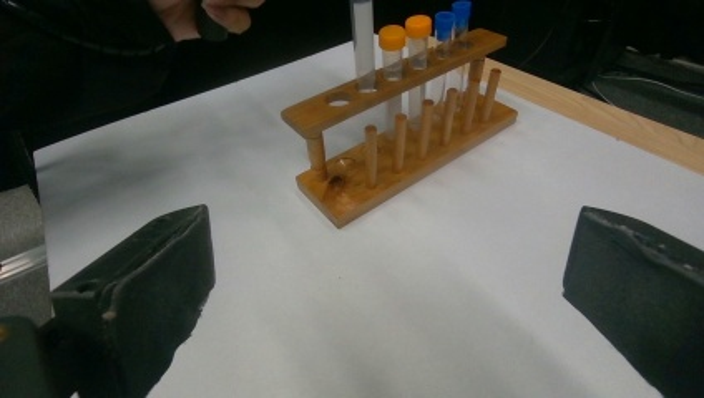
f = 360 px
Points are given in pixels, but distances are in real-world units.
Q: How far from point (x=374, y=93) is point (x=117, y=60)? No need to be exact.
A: 21cm
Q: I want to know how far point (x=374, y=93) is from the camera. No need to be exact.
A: 29cm
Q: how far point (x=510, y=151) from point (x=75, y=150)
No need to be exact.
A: 48cm
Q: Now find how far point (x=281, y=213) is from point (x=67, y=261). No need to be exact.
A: 18cm
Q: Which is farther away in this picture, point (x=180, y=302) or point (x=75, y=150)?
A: Point (x=75, y=150)
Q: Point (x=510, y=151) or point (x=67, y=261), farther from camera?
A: Point (x=510, y=151)
